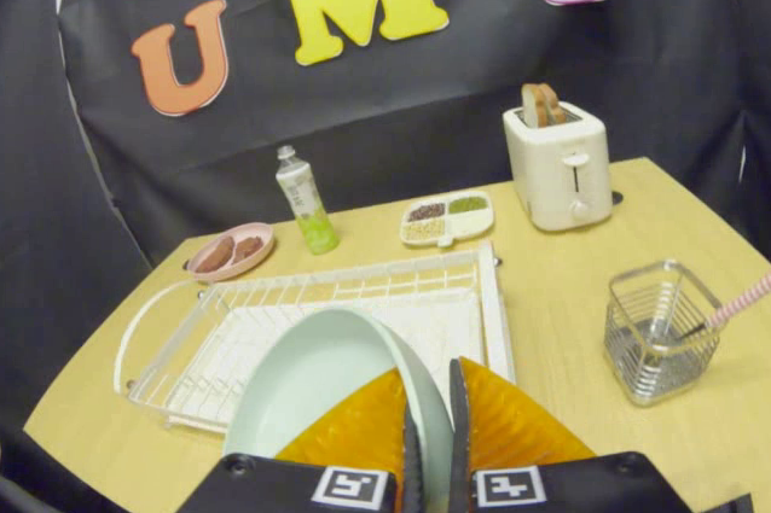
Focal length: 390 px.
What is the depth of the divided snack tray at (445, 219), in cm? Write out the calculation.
Actual span: about 16.9 cm
Edge pixels: (399, 229), (493, 211)
Span in pixels = sqrt((493 - 399)^2 + (229 - 211)^2) = 96 px
Depth = focal length * actual span / span in pixels = 390 * 16.9 / 96 = 68.7 cm
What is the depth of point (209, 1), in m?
0.667
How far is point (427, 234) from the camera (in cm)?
64.7
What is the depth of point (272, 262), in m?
0.688
